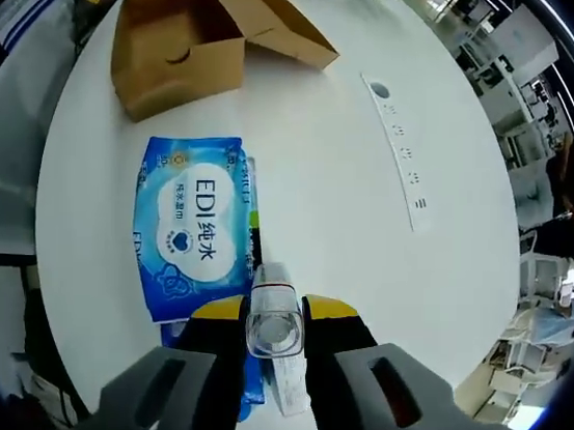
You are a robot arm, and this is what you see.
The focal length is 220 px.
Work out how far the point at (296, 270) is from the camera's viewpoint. Looks like 23.8 centimetres.
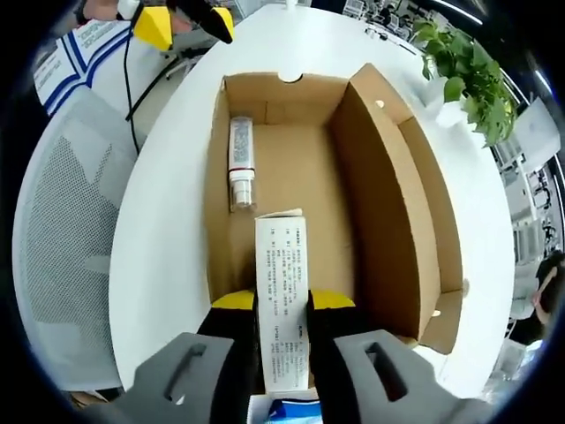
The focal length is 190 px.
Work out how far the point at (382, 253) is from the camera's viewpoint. Looks like 16.0 centimetres.
